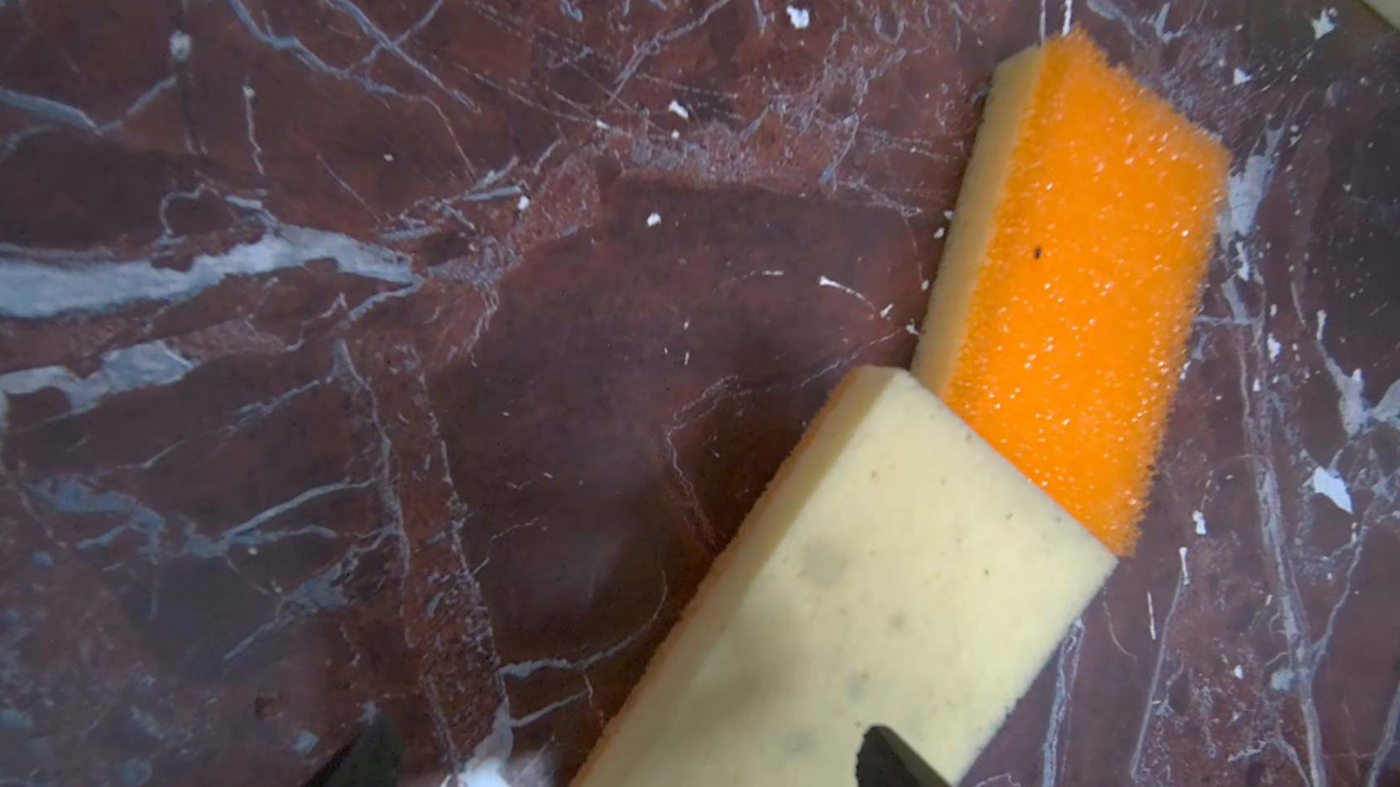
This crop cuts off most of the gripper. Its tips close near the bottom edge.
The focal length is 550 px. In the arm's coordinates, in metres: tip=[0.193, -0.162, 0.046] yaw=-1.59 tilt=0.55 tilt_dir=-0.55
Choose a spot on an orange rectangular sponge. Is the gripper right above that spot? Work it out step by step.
Orange rectangular sponge: at (1074, 260)
Where the gripper would land: (578, 674)
Error right in the picture ~ 0.125 m
Error up in the picture ~ 0.094 m
Picture right, in the arm's axes = (cos(yaw), sin(yaw)) = (cos(-1.59), sin(-1.59)) = (-0.019, -1.000)
Picture up, in the arm's axes = (-sin(yaw), cos(yaw)) = (1.000, -0.019)
Move = error right * picture right + error up * picture up = 0.125 * (-0.019, -1.000) + 0.094 * (1.000, -0.019) = (0.092, -0.127) m
New position = tip + move = (0.193, -0.162) + (0.092, -0.127) = (0.285, -0.289) m
Length of the move = sqrt(0.092**2 + (-0.127)**2) = 0.157 m
Lined up (within 0.02 m)? 0.157 >= 0.02, so no
